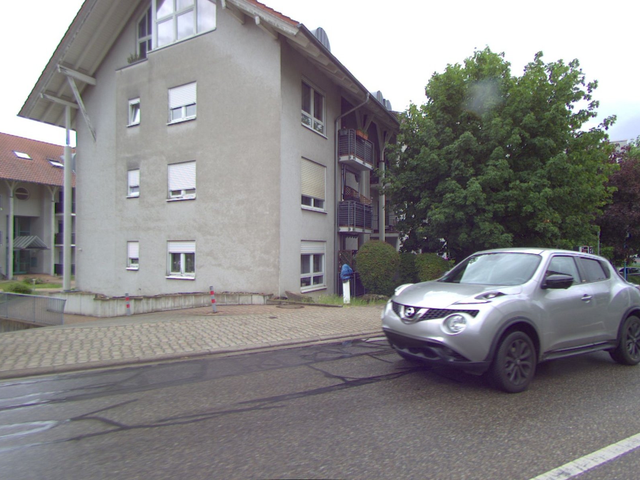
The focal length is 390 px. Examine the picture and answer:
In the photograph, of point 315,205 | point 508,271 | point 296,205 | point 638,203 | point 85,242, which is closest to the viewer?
point 508,271

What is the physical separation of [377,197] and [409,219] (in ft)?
20.8

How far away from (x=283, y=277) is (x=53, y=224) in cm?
3364

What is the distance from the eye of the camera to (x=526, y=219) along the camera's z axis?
513 inches

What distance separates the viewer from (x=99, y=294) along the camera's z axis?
1688 centimetres

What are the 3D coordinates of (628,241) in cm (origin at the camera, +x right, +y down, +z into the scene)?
(1570, 9, 2069)

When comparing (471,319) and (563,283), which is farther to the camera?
(563,283)

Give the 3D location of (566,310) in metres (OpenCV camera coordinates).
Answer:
(3.03, 0.83, 4.97)

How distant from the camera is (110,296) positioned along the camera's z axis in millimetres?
14920

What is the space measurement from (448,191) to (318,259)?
209 inches

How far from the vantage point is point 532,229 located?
1534 centimetres

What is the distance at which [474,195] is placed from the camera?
1241cm

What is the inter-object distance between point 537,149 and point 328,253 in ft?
26.1

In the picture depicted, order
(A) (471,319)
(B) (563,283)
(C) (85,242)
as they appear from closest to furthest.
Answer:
(A) (471,319)
(B) (563,283)
(C) (85,242)

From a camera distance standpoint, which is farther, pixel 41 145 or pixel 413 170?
pixel 41 145

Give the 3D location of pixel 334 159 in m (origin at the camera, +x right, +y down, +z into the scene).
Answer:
(0.55, -3.11, 15.81)

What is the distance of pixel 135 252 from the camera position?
50.1 ft

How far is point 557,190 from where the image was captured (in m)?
12.9

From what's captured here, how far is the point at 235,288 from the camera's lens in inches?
511

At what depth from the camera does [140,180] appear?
15.2 m

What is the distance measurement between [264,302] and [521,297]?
27.2 feet

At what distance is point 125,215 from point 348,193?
31.6 feet
